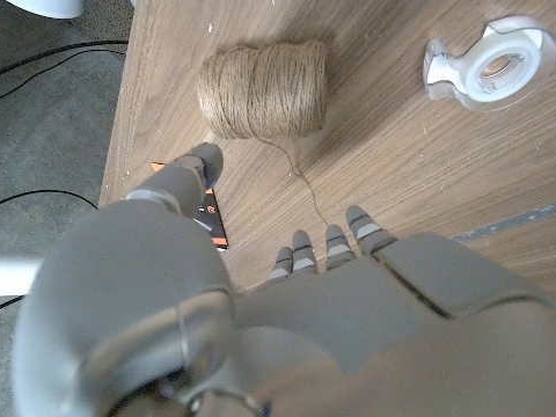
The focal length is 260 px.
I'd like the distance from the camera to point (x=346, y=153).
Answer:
312 millimeters
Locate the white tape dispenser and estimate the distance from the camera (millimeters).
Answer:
(x=489, y=60), 203 millimeters
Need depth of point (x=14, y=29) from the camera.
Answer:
939 millimeters
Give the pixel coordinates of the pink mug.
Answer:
Not in frame
